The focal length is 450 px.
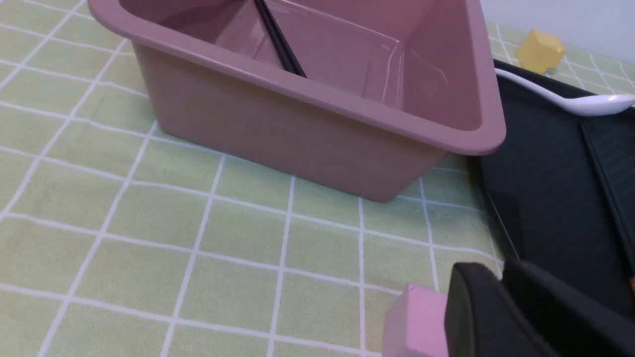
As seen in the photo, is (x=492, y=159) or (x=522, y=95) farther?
(x=522, y=95)

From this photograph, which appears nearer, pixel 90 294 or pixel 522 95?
pixel 90 294

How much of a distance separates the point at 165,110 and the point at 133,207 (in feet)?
0.203

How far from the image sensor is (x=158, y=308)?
21.6cm

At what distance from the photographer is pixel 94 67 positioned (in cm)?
31.9

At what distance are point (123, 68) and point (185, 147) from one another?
9.0 centimetres

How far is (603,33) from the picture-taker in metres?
0.622

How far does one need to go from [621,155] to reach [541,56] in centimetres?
15.2

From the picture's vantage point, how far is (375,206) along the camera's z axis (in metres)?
0.305

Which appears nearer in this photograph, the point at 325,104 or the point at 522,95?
the point at 325,104

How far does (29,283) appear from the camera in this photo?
0.206m

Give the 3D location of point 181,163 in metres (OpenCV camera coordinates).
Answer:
(-0.087, -0.013, 0.282)

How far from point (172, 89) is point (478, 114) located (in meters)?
0.174

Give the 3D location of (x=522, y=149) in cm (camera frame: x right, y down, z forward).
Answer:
(18.0, -3.0, 39.9)

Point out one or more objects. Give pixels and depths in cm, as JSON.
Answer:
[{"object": "pink block", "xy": [417, 321], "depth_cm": 21.1}]

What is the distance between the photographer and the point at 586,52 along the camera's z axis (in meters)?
0.637

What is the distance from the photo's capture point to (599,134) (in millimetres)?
459

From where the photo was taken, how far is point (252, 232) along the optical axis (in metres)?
0.262
